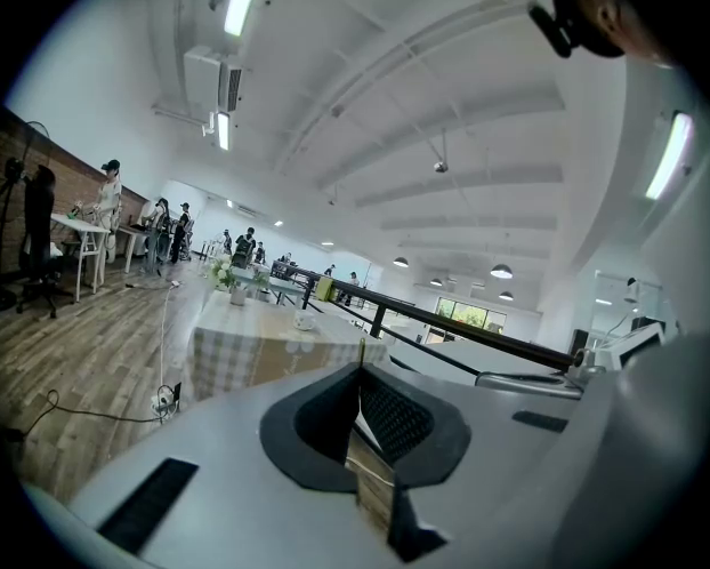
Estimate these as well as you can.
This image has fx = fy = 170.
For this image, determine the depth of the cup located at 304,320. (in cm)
Roughly 80 centimetres.
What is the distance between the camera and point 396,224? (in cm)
Maybe 503 centimetres.
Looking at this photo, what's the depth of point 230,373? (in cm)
Roughly 51 centimetres from the viewpoint.
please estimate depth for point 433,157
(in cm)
The depth is 247 centimetres.
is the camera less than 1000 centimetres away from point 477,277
yes
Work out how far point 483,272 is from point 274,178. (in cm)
Around 683 centimetres, point to point.
